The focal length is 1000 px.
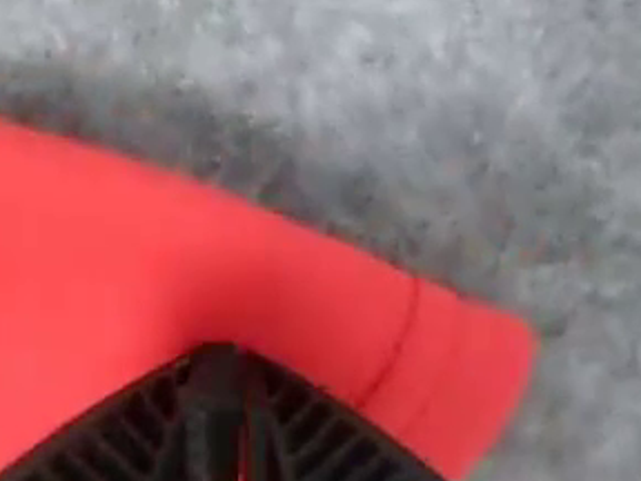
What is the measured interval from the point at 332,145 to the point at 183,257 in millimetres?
25

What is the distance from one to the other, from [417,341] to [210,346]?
0.088 feet

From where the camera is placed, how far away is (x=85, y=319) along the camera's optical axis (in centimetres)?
12.7

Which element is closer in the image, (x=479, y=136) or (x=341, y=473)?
(x=341, y=473)

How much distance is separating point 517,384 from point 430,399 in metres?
0.014

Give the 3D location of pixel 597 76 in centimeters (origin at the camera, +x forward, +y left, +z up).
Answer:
(13.5, -3.7, 2.2)

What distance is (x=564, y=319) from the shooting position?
14.2cm

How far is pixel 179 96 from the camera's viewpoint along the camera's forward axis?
0.423 feet

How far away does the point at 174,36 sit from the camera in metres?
0.127

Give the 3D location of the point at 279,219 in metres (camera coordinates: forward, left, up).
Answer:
(0.128, 0.005, 0.003)

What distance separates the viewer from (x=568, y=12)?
13.3cm

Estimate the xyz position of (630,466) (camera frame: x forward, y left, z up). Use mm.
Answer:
(149, -45, -33)

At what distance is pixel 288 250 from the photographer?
0.127 metres

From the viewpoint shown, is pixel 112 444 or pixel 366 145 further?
pixel 366 145

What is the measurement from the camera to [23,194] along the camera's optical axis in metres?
0.121

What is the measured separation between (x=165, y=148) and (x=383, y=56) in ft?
0.101

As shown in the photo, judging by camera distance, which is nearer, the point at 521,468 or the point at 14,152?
the point at 14,152

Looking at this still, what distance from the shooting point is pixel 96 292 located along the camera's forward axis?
126 mm

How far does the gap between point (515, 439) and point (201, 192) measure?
0.058 meters

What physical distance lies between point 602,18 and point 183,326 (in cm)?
6.9

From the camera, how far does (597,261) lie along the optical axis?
14.1 centimetres
